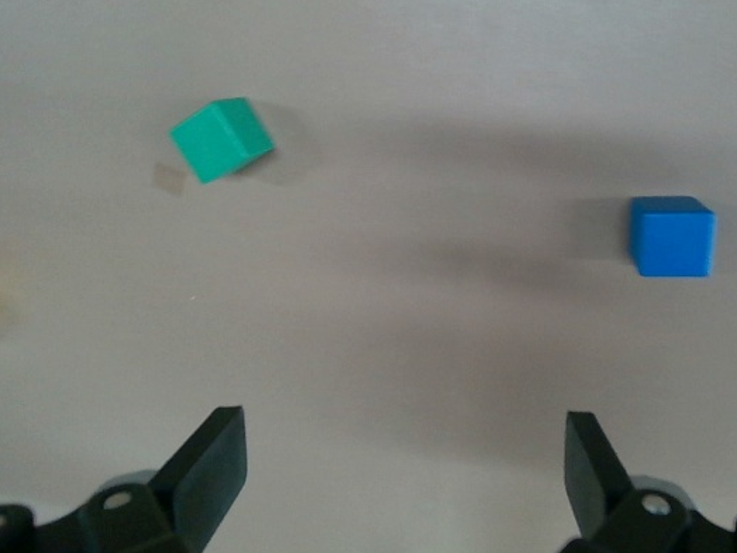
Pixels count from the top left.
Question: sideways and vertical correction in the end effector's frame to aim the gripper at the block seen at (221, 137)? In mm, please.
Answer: You'd move 159 millimeters to the left and 96 millimeters up.

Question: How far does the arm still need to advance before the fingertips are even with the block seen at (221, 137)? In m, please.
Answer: 0.267 meters ahead.

